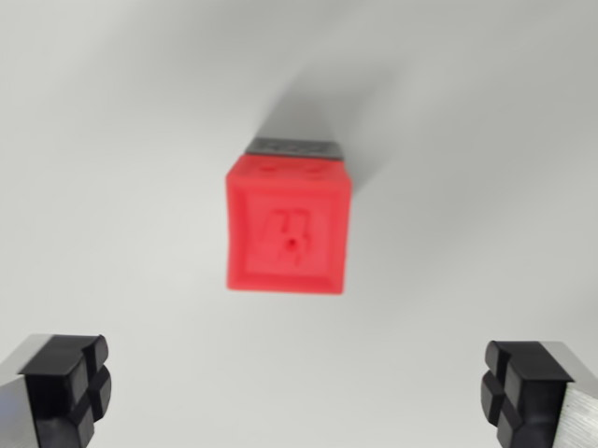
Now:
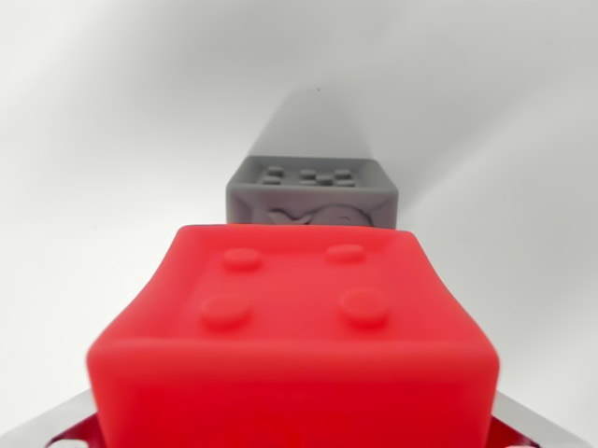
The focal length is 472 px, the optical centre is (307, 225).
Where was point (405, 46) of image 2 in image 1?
[356, 70]
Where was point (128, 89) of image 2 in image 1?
[180, 92]
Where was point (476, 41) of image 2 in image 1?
[400, 68]
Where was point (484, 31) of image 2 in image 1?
[405, 62]
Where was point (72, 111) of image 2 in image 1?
[144, 106]
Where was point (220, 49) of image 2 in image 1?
[240, 69]
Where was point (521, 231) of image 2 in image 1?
[432, 191]
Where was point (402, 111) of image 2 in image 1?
[354, 111]
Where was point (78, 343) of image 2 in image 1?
[137, 262]
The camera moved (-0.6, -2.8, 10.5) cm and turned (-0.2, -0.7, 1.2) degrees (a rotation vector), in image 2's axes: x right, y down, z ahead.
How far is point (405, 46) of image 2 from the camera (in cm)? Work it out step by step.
Same point in image 1: (356, 70)
Lens distortion: small
Corrected for the turn = (356, 70) rotated by (0.2, 0.7, -1.2) degrees = (359, 67)
Parallax in x = 359 - 405 = -46 px
Pixels from centre = 359 - 307 = 52 px
Depth = (focal length * move right - pixels from centre * move ahead) / parallax = (472 * (-0.6) - 52 * 10.5) / (-46) = (-283.2 - 546) / (-46) = -829.2 / (-46) = 18.0 cm
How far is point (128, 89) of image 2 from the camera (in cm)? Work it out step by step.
Same point in image 1: (180, 92)
Lens distortion: small
Corrected for the turn = (180, 92) rotated by (0.2, 0.7, -1.2) degrees = (183, 93)
Parallax in x = 183 - 128 = 55 px
Pixels from centre = 183 - 307 = -124 px
Depth = (focal length * move right - pixels from centre * move ahead) / parallax = (472 * (-0.6) - (-124) * 10.5) / 55 = (-283.2 - (-1302)) / 55 = 1018.8 / 55 = 18.5 cm
